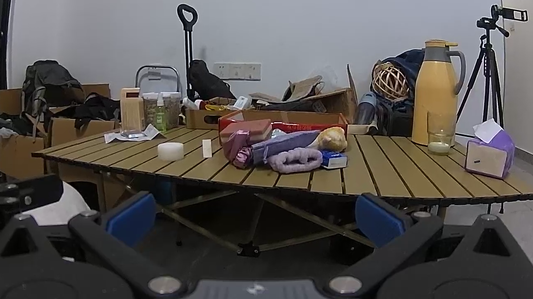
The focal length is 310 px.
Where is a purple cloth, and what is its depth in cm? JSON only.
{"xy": [302, 138], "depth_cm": 60.5}
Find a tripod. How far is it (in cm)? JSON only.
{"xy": [486, 54], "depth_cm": 105.6}
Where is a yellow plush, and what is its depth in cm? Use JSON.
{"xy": [332, 138], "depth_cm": 63.9}
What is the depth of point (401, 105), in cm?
126.7
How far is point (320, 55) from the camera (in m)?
1.508
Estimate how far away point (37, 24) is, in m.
1.652
